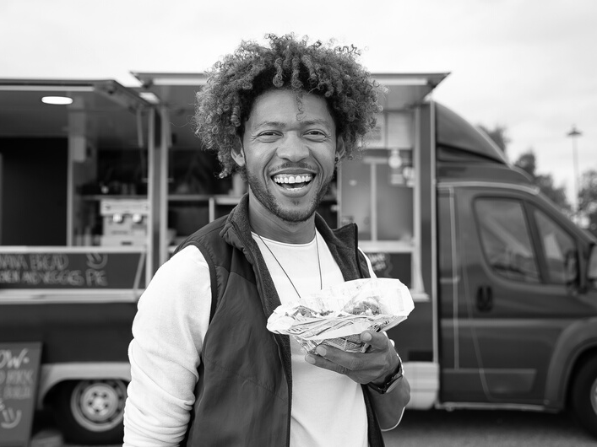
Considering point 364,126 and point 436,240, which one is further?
point 436,240

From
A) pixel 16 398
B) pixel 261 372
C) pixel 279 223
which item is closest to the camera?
pixel 261 372

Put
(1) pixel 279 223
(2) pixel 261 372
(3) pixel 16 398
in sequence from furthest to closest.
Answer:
(3) pixel 16 398 → (1) pixel 279 223 → (2) pixel 261 372

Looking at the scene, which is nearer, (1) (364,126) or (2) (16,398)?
(1) (364,126)

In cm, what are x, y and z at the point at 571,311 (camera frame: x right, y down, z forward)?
(233, 76, 514)

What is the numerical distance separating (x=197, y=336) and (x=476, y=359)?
417 cm

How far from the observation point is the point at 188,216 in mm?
5927

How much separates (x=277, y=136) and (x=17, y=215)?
5630 mm

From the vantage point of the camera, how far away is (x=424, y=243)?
521 cm

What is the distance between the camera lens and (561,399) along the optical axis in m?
5.12

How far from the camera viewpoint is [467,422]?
5.81 meters

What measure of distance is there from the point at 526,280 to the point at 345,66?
3935mm

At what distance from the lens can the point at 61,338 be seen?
4897 mm

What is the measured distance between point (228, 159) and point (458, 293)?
3689 mm

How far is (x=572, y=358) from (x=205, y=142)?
4.29 m

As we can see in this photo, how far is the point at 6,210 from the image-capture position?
21.0 ft

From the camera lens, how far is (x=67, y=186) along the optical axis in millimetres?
6630

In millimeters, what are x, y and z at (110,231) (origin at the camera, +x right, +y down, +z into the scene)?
(-1896, 81, 5953)

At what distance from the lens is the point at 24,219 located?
6.44 meters

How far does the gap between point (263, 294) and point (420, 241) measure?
387 cm

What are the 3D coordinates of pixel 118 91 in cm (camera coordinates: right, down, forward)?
(-131, -96, 432)

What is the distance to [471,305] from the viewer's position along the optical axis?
5.18m

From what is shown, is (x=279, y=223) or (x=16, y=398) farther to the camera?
(x=16, y=398)
